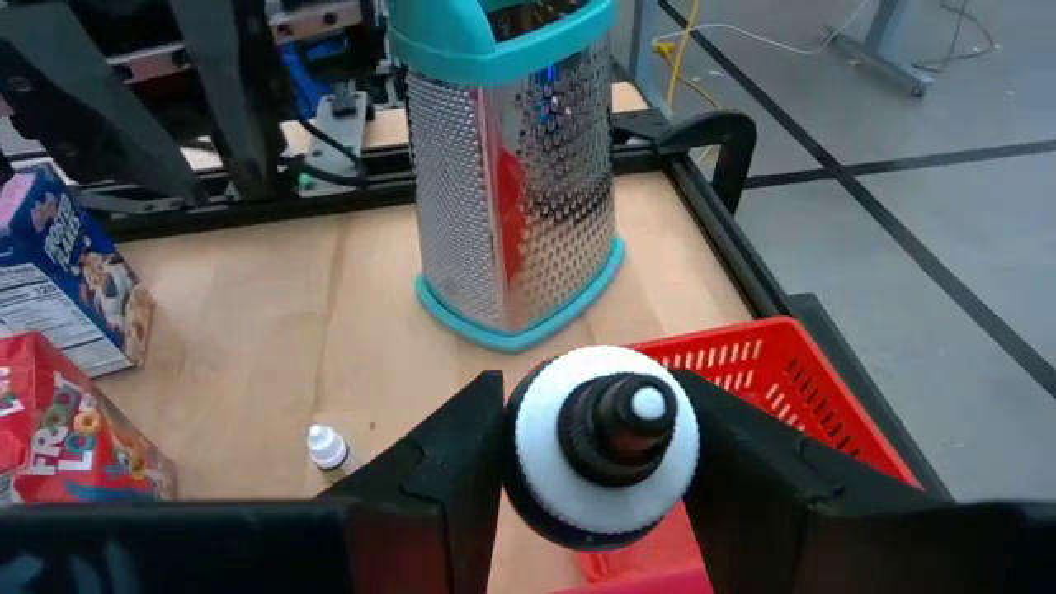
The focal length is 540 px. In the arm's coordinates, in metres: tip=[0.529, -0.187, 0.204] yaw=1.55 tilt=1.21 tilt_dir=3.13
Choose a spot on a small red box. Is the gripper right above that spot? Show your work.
Small red box: at (78, 456)
Where the gripper would land: below the picture
Offset right in the picture ≈ -0.202 m
Offset up in the picture ≈ 0.052 m
Picture right, in the arm's axes = (cos(yaw), sin(yaw)) = (cos(1.55), sin(1.55)) = (0.021, 1.000)
Picture up, in the arm's axes = (-sin(yaw), cos(yaw)) = (-1.000, 0.021)
Move = offset right · picture right + offset up · picture up = -0.202 · (0.021, 1.000) + 0.052 · (-1.000, 0.021) = (-0.056, -0.201) m
Target = tip + move = (0.529, -0.187) + (-0.056, -0.201) = (0.473, -0.388) m
Distance to move = √((-0.056)² + (-0.201)²) = 0.209 m
Lined up (within 0.02 m)? 0.209 ≥ 0.02, so no
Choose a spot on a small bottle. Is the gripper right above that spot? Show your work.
Small bottle: at (327, 446)
Where the gripper would land: below the picture
Offset right in the picture ≈ -0.120 m
Offset up in the picture ≈ 0.086 m
Picture right, in the arm's axes = (cos(yaw), sin(yaw)) = (cos(1.55), sin(1.55)) = (0.021, 1.000)
Picture up, in the arm's axes = (-sin(yaw), cos(yaw)) = (-1.000, 0.021)
Move = offset right · picture right + offset up · picture up = -0.120 · (0.021, 1.000) + 0.086 · (-1.000, 0.021) = (-0.089, -0.118) m
Target = tip + move = (0.529, -0.187) + (-0.089, -0.118) = (0.440, -0.305) m
Distance to move = √((-0.089)² + (-0.118)²) = 0.148 m
Lined up (within 0.02 m)? 0.148 ≥ 0.02, so no
